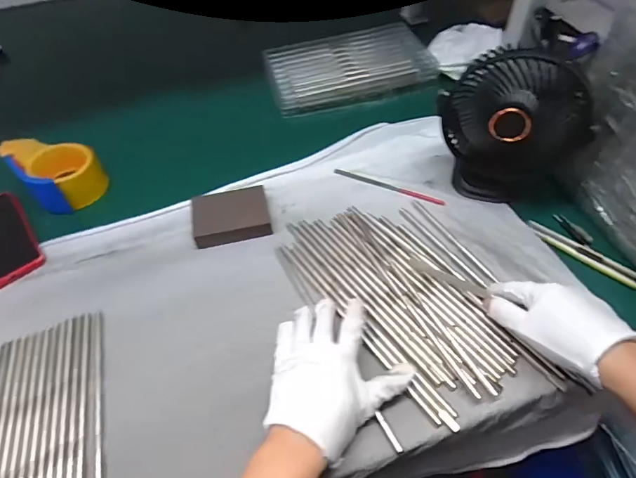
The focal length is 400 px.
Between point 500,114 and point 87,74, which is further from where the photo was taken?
point 87,74

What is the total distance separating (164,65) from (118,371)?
2.856 feet

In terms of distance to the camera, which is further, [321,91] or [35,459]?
[321,91]

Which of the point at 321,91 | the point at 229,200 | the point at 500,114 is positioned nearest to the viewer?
the point at 500,114

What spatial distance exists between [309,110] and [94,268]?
397 millimetres

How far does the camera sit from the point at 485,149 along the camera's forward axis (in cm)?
48.9

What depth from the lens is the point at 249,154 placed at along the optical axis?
44.37 inches

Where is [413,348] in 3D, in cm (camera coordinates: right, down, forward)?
(9.7, 11.0, 40.3)

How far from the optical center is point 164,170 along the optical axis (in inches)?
42.10

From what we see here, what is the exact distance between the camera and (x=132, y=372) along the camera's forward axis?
411mm

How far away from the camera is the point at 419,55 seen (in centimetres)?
68.1

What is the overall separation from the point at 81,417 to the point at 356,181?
16.37 inches

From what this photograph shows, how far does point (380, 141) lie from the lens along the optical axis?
60.2cm

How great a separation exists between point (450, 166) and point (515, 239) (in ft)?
0.463

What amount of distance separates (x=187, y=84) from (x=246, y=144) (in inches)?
8.44

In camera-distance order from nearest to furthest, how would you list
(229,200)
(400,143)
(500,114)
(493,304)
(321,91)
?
1. (493,304)
2. (500,114)
3. (229,200)
4. (400,143)
5. (321,91)

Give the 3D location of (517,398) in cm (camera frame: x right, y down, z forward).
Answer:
(18.6, 14.9, 37.1)

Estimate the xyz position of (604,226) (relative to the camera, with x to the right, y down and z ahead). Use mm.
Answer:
(339, -15, 473)

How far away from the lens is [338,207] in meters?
0.532

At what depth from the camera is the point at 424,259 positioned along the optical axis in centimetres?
46.6

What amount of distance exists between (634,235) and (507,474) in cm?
71.9

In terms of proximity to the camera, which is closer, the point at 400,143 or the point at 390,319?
the point at 390,319

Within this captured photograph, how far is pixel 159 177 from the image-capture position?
105.6cm
